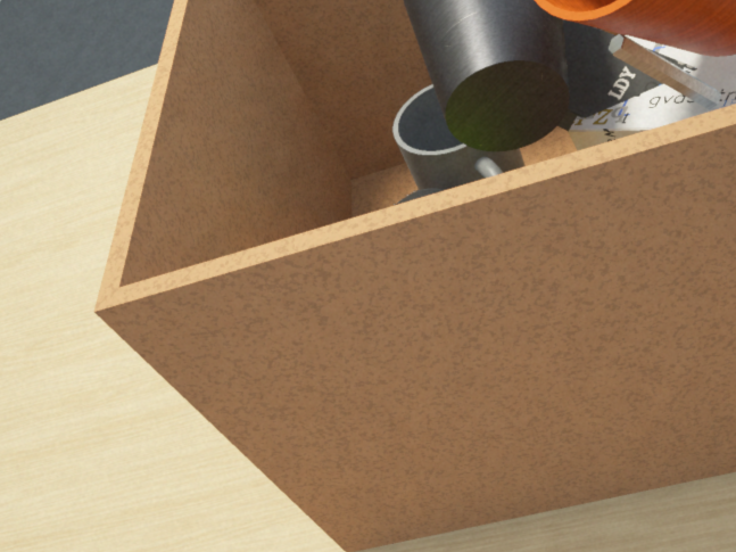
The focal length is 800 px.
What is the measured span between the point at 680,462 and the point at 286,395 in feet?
0.623

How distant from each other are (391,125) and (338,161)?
0.049 meters

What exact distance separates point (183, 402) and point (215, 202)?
21.7cm

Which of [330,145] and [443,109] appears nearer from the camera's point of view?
[443,109]

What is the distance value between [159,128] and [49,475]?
1.025 ft

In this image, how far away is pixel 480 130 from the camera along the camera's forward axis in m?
0.355

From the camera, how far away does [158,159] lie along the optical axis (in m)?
0.328

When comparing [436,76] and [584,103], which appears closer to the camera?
[436,76]

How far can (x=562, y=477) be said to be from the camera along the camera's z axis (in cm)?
37.3

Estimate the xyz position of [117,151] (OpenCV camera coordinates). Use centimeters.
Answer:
(-23.9, -11.9, 78.2)

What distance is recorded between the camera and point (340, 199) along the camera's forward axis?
573 mm

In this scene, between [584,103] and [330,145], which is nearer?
[584,103]

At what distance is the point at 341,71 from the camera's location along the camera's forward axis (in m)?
0.545

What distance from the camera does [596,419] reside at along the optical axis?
13.19 inches

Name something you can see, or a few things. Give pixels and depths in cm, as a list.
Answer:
- cup (491, 63): 32.4 cm

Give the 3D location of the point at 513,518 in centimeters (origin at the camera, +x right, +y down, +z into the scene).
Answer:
(7.4, 12.3, 40.3)

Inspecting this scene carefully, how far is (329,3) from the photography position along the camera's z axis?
508 millimetres

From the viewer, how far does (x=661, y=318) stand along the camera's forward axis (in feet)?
0.933
